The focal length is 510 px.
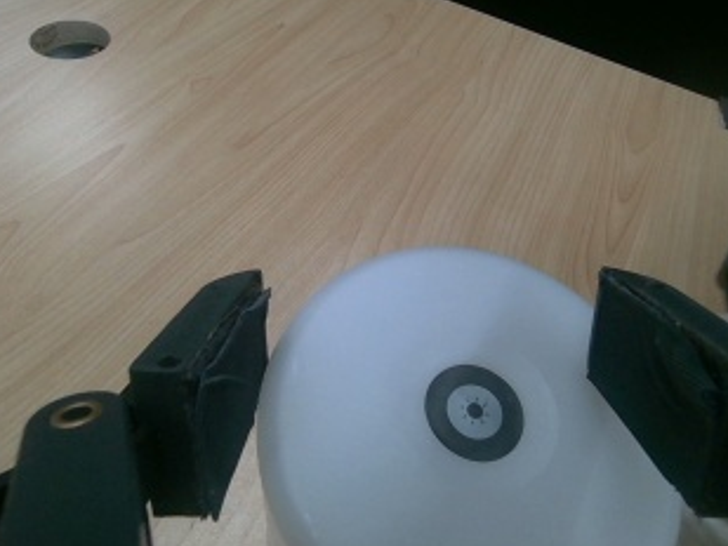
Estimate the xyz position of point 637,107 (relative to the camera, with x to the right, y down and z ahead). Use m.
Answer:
(0.214, -0.130, 0.394)

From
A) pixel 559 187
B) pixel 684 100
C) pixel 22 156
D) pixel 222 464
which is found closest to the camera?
pixel 222 464

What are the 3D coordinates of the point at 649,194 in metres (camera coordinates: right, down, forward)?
(0.188, -0.052, 0.331)

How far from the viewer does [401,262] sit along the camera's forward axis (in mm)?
117

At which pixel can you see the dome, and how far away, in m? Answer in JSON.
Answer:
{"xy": [382, 347], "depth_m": 0.105}

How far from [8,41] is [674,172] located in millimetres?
461

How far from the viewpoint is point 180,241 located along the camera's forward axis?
0.859ft

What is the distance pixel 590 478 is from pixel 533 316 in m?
0.04

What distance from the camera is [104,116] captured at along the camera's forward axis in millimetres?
311

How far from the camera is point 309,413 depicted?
0.09 metres

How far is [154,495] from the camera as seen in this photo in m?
0.07

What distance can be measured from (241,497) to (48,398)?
8.9 cm

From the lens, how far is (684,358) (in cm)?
6.9

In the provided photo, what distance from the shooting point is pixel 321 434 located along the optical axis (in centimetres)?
9.3

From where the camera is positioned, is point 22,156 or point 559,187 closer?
point 22,156

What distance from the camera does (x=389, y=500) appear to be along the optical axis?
0.09 metres

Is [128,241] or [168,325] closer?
[168,325]

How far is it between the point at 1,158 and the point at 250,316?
0.27 metres
